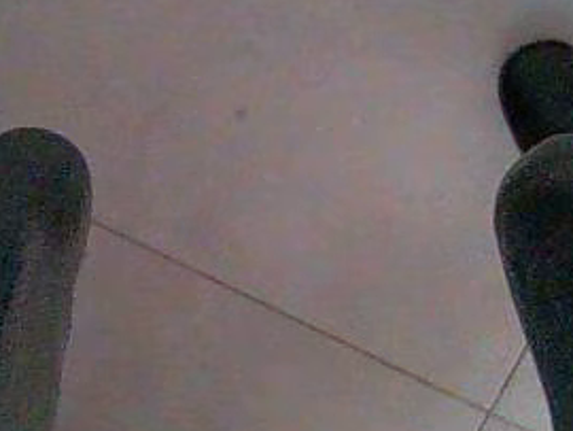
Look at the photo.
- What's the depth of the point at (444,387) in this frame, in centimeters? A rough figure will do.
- That's 67 cm.
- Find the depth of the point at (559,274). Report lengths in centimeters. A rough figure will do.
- Somewhere near 9 cm.
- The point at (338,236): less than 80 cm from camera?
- yes
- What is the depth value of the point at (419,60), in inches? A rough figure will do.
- I'd say 24 in.
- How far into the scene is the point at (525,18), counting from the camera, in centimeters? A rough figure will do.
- Somewhere near 60 cm.
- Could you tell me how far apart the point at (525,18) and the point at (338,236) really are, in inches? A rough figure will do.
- I get 8 in.
